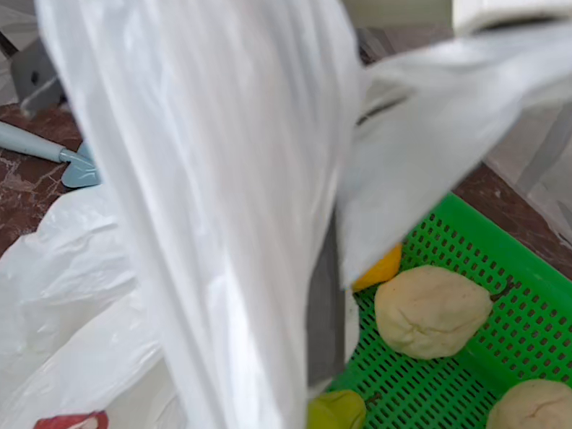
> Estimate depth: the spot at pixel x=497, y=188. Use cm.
56.3
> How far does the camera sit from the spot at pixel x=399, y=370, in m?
0.404
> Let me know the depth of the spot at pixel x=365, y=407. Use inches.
14.2
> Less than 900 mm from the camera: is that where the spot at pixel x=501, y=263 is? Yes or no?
yes
